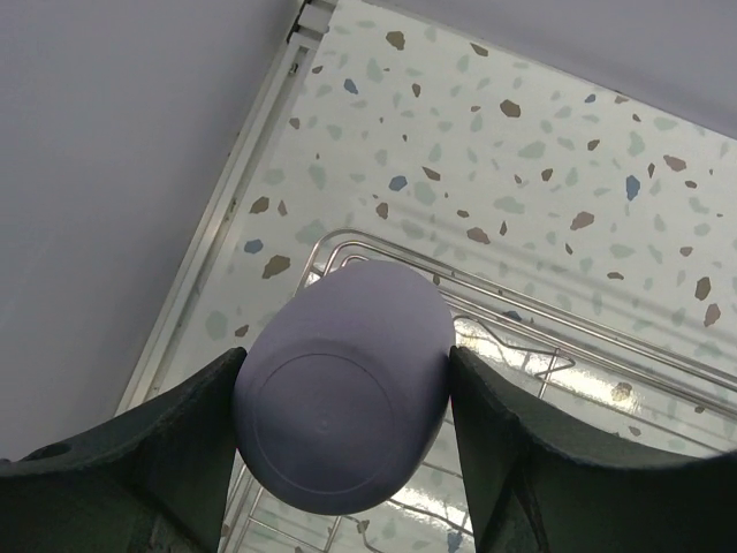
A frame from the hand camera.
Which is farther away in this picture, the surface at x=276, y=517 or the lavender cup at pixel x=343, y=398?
the surface at x=276, y=517
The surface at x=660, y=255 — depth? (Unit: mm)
375 mm
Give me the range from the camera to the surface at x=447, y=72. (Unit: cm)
38.5 cm
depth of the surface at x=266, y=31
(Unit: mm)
387 mm
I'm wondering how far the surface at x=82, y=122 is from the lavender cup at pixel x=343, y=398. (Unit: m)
0.222 m
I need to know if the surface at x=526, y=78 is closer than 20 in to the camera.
yes
